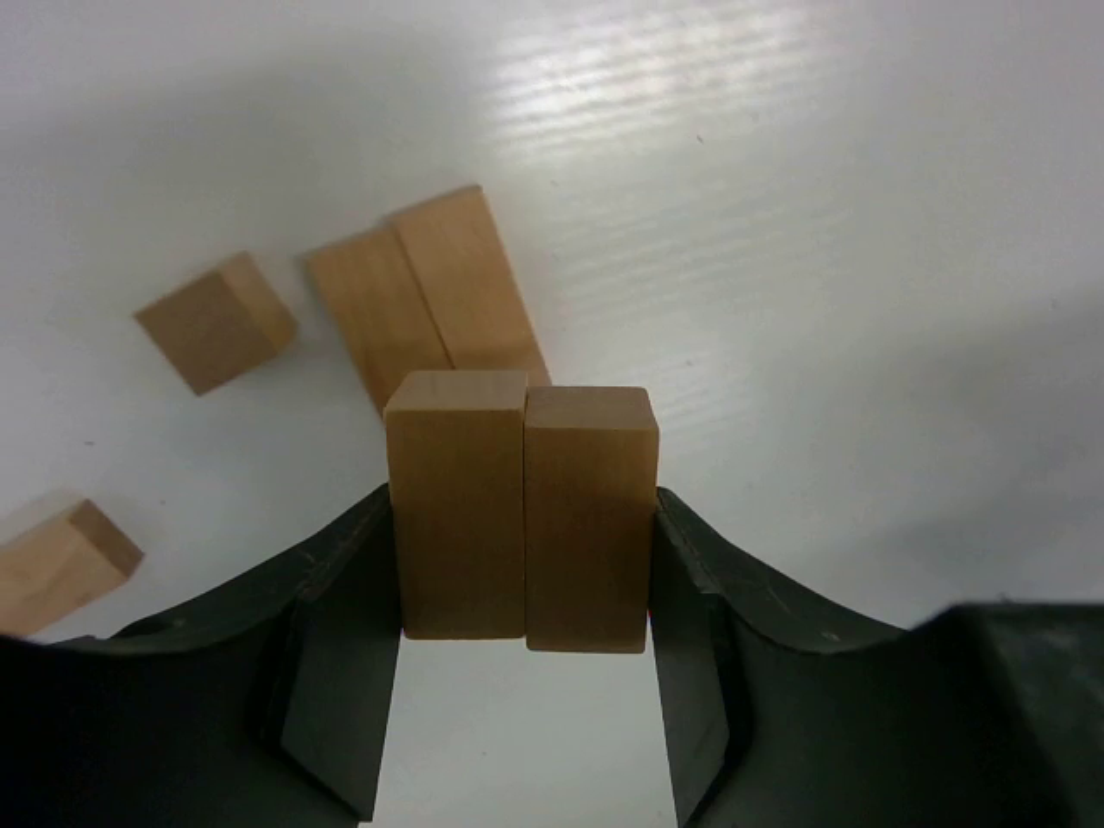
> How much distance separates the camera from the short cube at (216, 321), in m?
roughly 0.163m
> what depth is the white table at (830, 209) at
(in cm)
roughly 20.1cm
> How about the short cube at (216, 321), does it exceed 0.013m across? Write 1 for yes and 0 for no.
1
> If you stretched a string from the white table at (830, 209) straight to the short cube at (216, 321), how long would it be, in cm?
roughly 17.3cm
